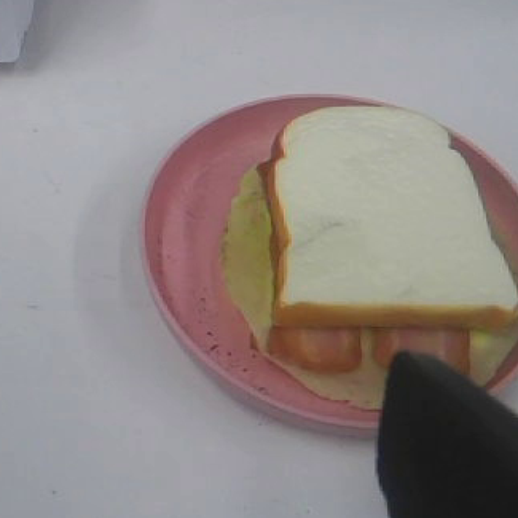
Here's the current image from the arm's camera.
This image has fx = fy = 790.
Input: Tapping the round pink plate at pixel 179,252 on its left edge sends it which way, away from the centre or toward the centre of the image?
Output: toward the centre
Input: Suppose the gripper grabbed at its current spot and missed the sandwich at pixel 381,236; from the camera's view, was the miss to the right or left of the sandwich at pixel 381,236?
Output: left
